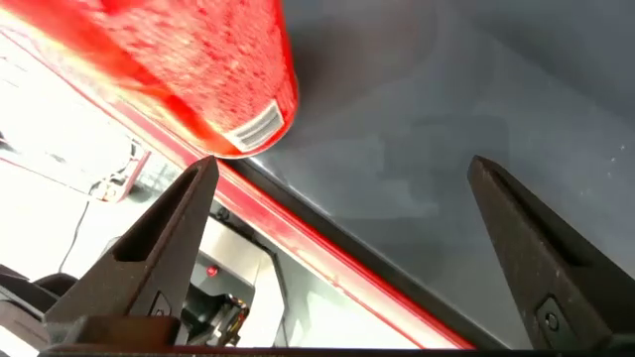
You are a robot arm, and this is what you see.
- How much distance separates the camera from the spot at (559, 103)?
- It's roughly 17.9 cm from the lens.
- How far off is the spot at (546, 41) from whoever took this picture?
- Approximately 18.4 cm.
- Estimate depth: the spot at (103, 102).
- Approximately 18.9 cm.
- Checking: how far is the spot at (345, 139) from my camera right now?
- 17.6 cm or so.
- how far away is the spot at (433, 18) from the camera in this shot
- 18.6 cm from the camera.
